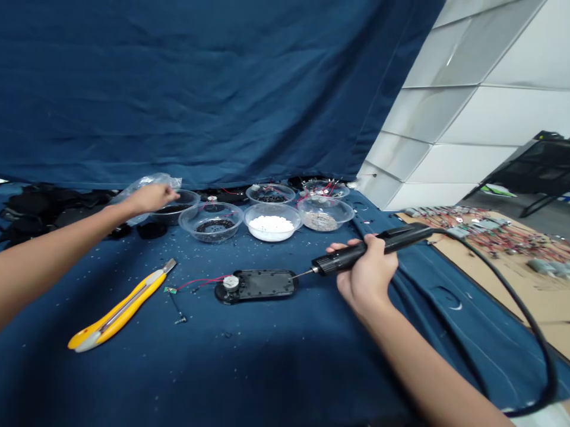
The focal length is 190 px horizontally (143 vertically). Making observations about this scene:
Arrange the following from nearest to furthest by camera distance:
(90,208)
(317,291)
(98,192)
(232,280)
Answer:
(232,280) < (317,291) < (90,208) < (98,192)

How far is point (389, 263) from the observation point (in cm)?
26.6

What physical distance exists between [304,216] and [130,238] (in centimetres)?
42.3

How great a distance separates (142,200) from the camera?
1.057ft

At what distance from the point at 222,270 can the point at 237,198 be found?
0.923 feet

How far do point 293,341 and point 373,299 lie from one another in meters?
0.142

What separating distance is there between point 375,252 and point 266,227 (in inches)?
10.15

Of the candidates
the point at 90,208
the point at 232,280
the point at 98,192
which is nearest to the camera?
the point at 232,280

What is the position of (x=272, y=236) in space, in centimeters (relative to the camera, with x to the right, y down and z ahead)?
(-2.9, 6.9, 42.6)

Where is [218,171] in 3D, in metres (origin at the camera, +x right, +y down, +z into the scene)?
(-0.190, -0.159, 0.520)

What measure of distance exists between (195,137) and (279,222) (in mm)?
358

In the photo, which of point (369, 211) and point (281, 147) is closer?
point (281, 147)

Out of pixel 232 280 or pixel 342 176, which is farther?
pixel 342 176

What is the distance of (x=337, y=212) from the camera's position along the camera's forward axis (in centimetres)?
60.0

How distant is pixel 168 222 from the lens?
0.441 m

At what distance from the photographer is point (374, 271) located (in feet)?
0.820

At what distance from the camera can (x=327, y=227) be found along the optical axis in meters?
0.496

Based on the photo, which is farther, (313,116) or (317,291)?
(313,116)

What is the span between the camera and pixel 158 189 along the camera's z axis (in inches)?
14.29

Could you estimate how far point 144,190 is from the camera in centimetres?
34.1

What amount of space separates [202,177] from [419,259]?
1.989ft

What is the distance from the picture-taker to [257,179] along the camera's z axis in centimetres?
58.5

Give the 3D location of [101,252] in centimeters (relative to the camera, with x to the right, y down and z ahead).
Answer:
(-37.4, 10.7, 34.6)
